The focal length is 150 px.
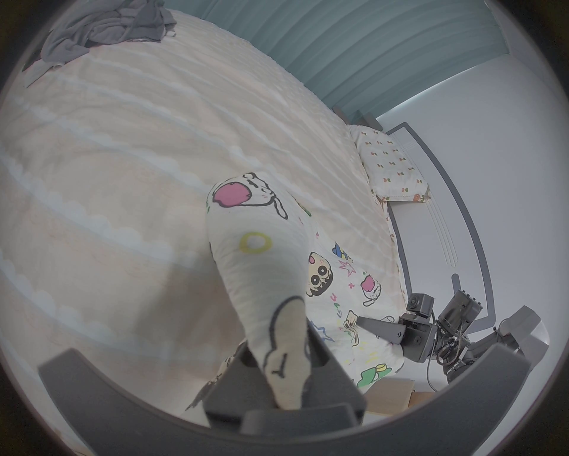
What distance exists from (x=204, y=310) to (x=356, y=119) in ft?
5.929

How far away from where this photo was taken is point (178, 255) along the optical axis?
0.378ft

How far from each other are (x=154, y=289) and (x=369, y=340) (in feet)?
0.849

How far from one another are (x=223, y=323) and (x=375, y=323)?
19.8cm

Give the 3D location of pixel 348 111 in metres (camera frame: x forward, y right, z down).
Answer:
(1.229, 0.642, -1.159)

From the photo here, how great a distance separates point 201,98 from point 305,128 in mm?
300

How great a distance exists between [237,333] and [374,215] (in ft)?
2.067

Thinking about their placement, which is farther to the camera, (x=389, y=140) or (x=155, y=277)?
(x=389, y=140)

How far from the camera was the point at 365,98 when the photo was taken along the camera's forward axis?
106.2cm

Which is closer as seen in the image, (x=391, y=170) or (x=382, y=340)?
(x=382, y=340)

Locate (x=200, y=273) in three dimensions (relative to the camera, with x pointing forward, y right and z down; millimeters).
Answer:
(123, -74, 40)

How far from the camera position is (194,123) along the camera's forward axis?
0.527 ft

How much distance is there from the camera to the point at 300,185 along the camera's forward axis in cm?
26.6

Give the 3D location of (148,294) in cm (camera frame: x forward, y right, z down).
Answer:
(8.8, -10.5, 5.1)

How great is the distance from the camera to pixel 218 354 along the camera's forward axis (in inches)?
4.04

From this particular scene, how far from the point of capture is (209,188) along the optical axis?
6.02 inches

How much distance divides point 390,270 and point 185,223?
65.8cm

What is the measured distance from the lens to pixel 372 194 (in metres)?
0.714

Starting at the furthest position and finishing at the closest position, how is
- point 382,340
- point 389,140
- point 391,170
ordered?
1. point 389,140
2. point 391,170
3. point 382,340

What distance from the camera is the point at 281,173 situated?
242 millimetres

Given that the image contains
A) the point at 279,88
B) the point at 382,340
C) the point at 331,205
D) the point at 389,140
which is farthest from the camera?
the point at 389,140

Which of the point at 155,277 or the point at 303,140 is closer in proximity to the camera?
the point at 155,277

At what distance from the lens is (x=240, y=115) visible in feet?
0.742
